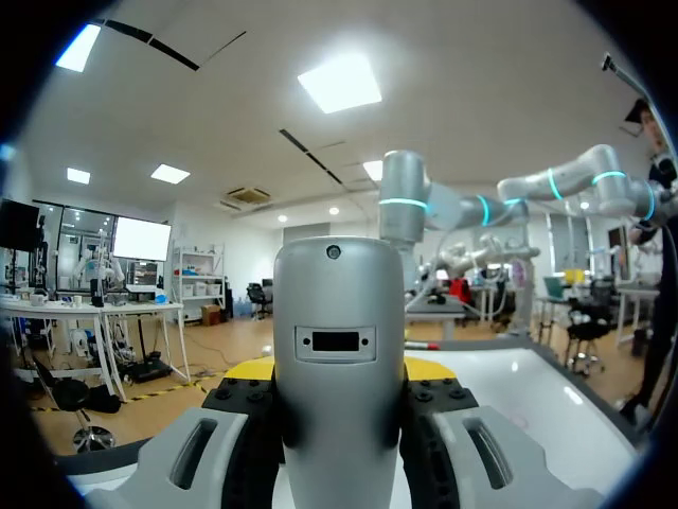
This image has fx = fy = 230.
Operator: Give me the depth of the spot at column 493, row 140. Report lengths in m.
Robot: 2.10
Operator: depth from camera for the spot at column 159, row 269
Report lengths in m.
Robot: 3.97
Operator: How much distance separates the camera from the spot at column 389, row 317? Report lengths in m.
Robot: 0.08
